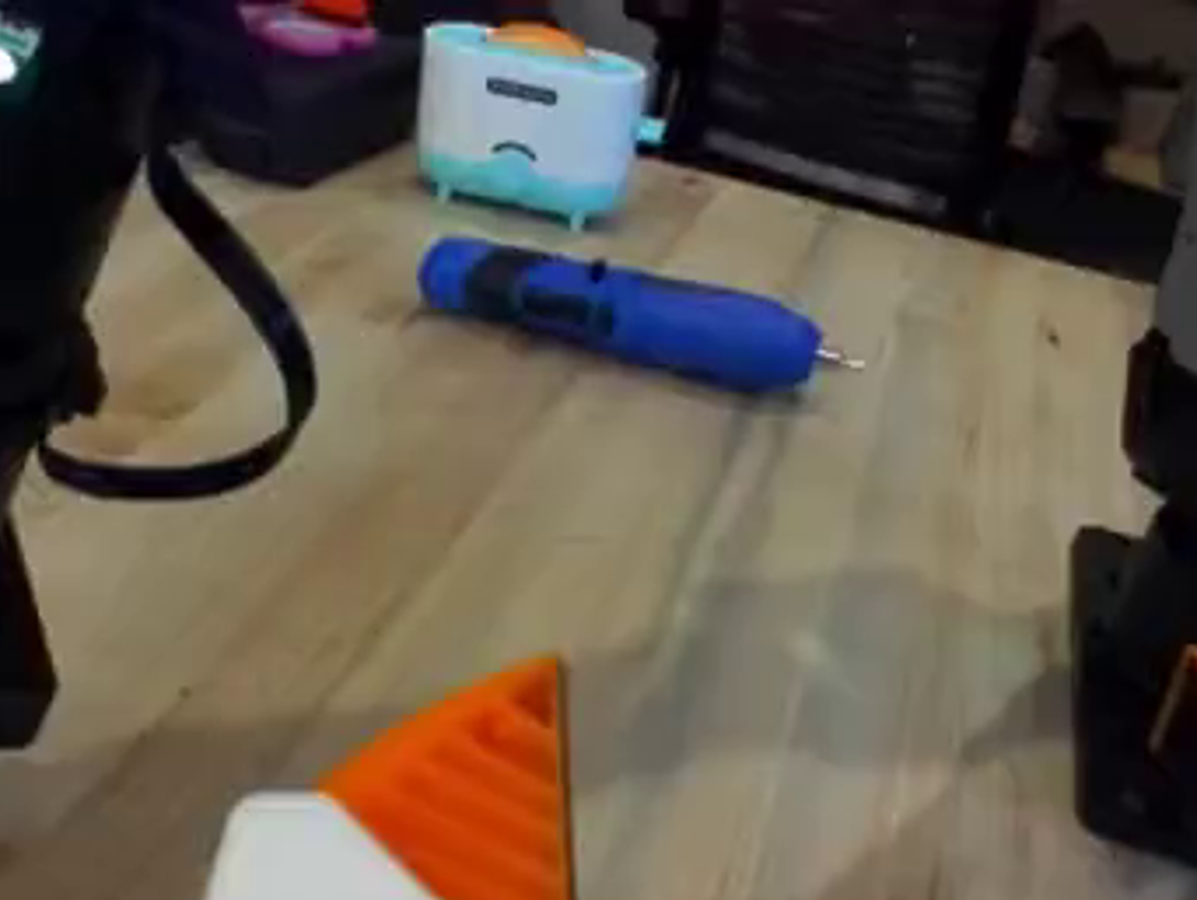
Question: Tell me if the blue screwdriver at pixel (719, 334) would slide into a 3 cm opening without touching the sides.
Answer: nope

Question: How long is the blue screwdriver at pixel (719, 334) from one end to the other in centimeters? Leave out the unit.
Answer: 23.1

